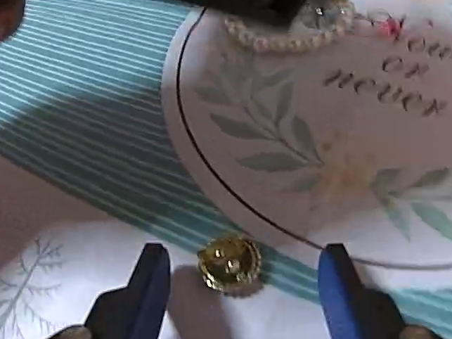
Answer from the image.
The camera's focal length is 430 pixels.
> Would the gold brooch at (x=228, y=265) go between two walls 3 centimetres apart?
yes
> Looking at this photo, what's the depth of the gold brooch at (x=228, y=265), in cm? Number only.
13
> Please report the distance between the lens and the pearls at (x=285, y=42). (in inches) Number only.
7
